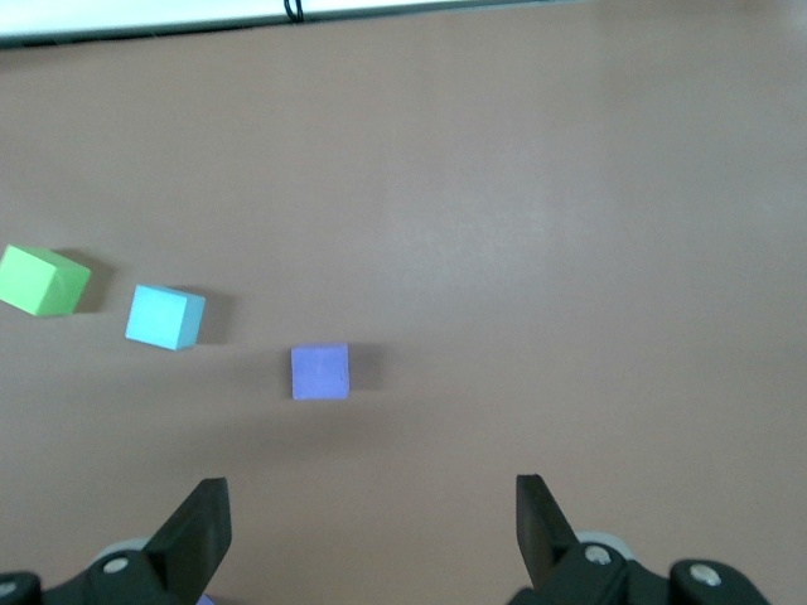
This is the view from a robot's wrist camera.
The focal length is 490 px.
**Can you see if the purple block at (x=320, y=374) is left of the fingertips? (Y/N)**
Y

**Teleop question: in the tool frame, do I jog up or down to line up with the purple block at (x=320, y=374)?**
down

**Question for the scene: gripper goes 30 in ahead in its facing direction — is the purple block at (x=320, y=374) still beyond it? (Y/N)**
N

